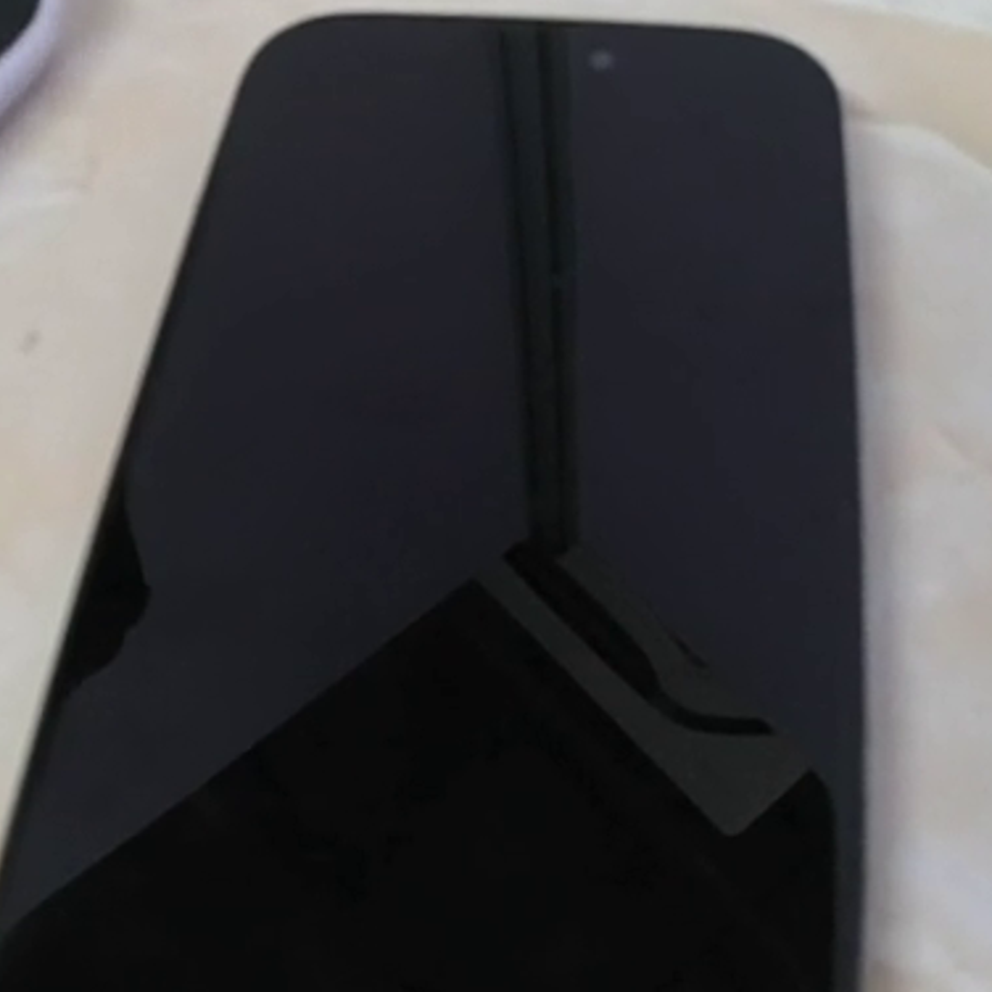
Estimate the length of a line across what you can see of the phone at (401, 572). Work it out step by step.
True span ≈ 7.1 cm
Opposite edges: (85, 572), (858, 572)
Apparent span = 858 - 85 = 773 px
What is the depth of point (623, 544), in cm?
12.0
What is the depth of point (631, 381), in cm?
12.9
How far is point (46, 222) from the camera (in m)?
0.16
